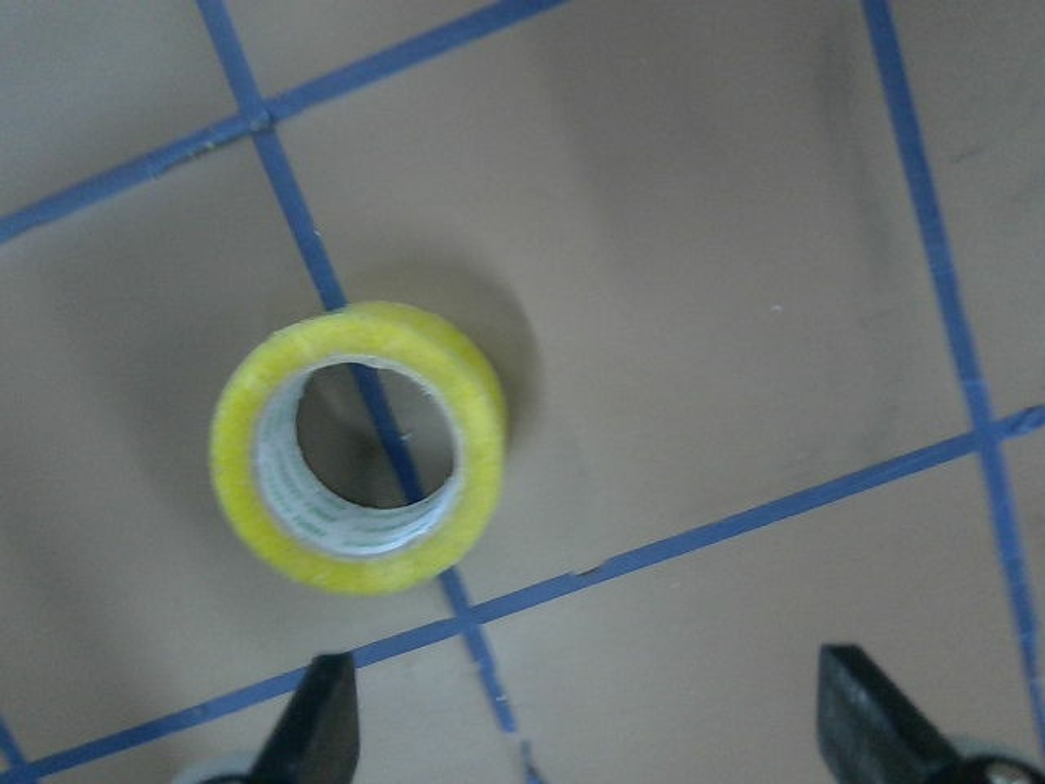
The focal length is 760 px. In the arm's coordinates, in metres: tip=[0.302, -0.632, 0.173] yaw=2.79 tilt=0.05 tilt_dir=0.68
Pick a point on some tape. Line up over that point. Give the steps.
Tape: at (332, 543)
Spot straight below the gripper: (564, 458)
Error right in the image ≈ -0.094 m
Error up in the image ≈ -0.024 m
Image right, in the arm's axes = (cos(yaw), sin(yaw)) = (cos(2.79), sin(2.79)) = (-0.939, 0.344)
Image up, in the arm's axes = (-sin(yaw), cos(yaw)) = (-0.344, -0.939)
Move = error right × image right + error up × image up = -0.094 × (-0.939, 0.344) + (-0.024) × (-0.344, -0.939) = (0.097, -0.010) m
New position = tip + move = (0.302, -0.632) + (0.097, -0.010) = (0.399, -0.642) m
Length of the move = √(0.097² + (-0.010)²) = 0.098 m
Lined up already (within 0.02 m)? 0.098 ≥ 0.02, so no
